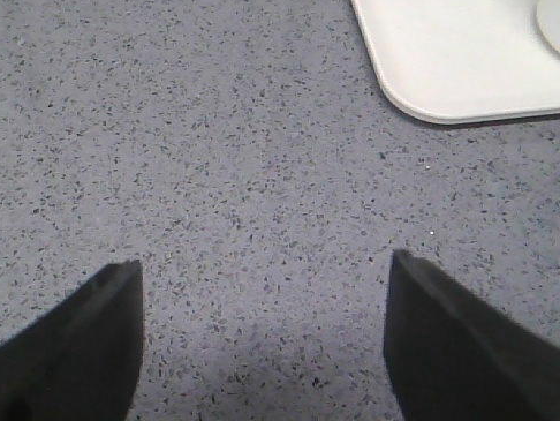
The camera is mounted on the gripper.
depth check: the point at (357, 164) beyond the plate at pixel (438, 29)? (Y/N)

N

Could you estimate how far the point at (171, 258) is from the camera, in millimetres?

Depth: 261 mm.

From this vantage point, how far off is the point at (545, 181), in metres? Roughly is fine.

The depth is 0.30 m.

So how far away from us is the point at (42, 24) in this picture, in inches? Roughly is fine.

The camera is 13 in from the point at (42, 24).

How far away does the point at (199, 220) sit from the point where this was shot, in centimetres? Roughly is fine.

It's 27 cm away.

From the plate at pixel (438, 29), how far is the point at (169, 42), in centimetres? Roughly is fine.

Roughly 16 cm.

